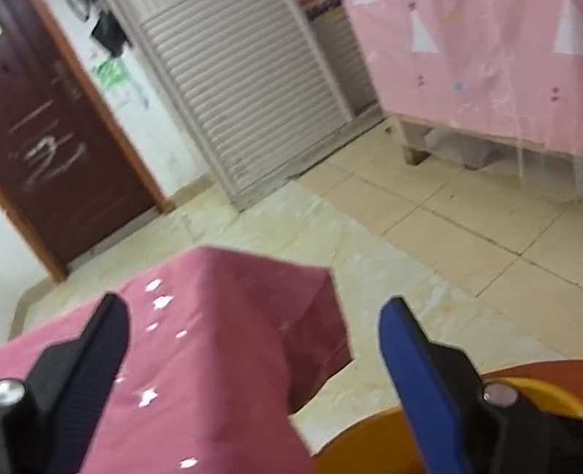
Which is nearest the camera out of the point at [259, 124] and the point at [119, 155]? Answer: It looks like the point at [259, 124] is nearer.
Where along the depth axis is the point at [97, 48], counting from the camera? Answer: 224 centimetres.
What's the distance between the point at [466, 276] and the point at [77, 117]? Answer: ~227 centimetres
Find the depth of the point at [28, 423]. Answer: Roughly 7 centimetres.
